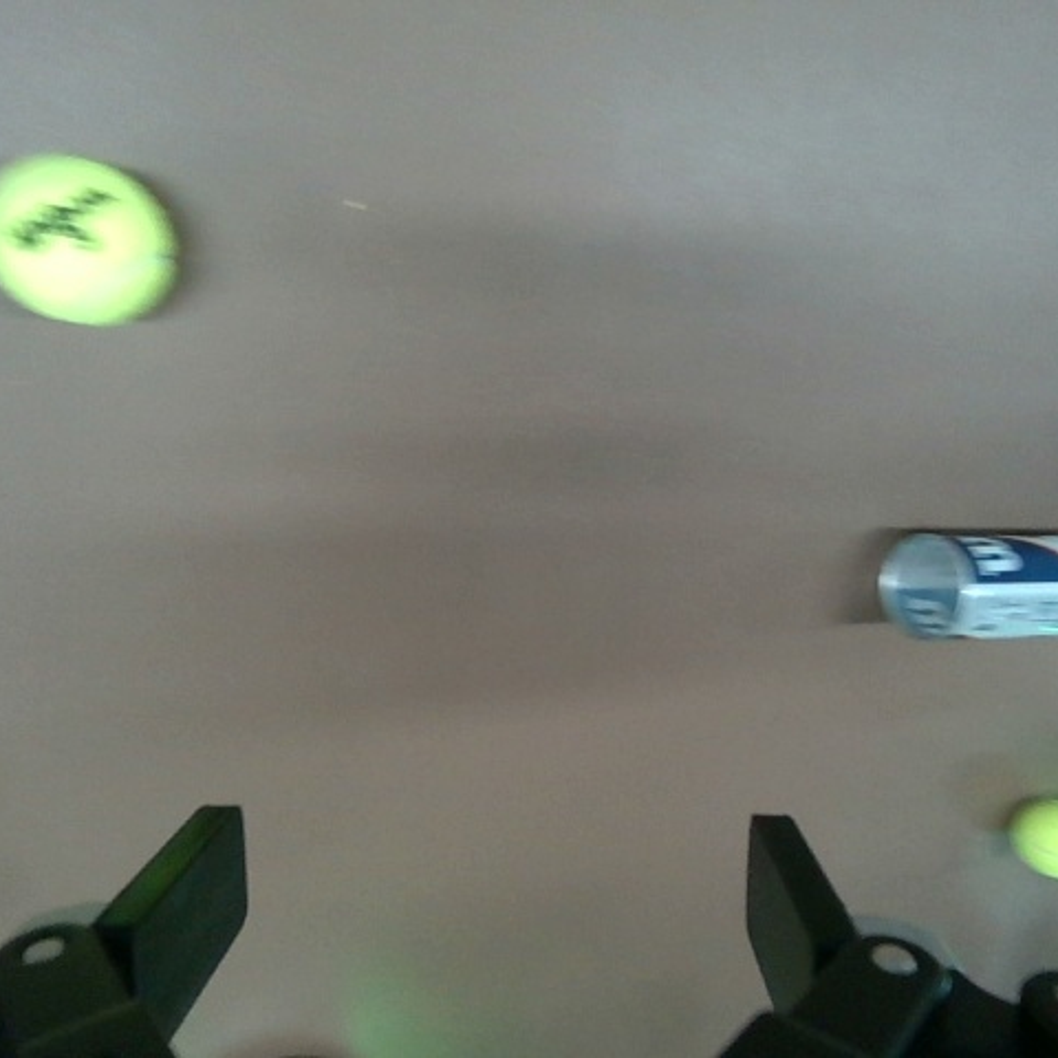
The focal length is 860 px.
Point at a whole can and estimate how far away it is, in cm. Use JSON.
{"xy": [948, 585], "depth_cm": 57.4}
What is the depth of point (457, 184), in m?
0.436
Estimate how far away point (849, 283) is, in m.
0.526
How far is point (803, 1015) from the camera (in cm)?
9.7
